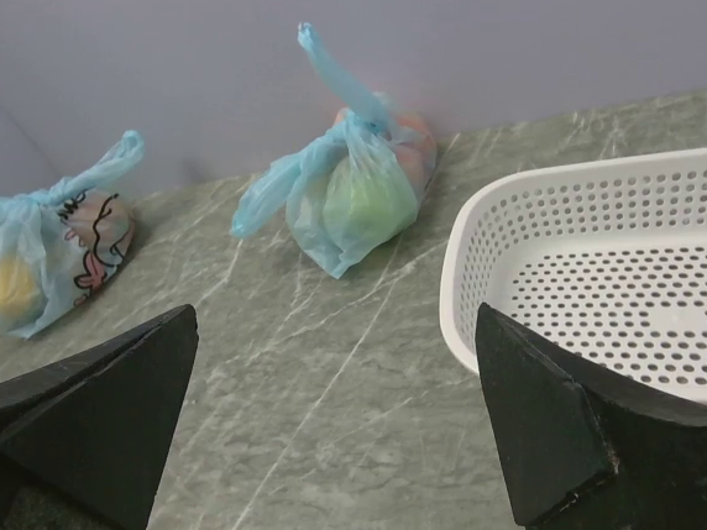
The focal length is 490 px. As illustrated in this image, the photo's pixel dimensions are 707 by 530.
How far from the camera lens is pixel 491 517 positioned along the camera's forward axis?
1.166ft

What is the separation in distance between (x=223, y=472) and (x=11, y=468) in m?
0.430

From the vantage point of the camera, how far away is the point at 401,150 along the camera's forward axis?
0.596 metres

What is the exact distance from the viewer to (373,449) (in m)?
0.423

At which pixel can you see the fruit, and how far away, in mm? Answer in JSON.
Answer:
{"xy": [366, 204], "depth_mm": 545}

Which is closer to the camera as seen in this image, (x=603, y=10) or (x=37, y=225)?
(x=603, y=10)

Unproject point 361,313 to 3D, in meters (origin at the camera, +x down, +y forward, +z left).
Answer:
(0.053, 0.538, -0.009)

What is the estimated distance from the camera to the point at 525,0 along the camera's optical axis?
1.913 ft

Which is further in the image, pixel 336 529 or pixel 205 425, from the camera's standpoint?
pixel 205 425

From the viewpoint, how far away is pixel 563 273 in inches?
18.71

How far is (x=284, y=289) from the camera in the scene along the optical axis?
61.1cm

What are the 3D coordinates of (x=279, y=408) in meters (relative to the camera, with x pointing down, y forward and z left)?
(0.143, 0.488, 0.074)

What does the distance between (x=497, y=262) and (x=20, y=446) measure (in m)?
0.466

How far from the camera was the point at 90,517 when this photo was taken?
9.1cm

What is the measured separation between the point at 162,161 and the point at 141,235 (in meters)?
0.153

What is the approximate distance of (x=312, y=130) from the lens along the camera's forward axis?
30.84 inches

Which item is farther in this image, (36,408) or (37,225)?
(37,225)

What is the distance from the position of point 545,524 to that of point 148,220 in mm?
892
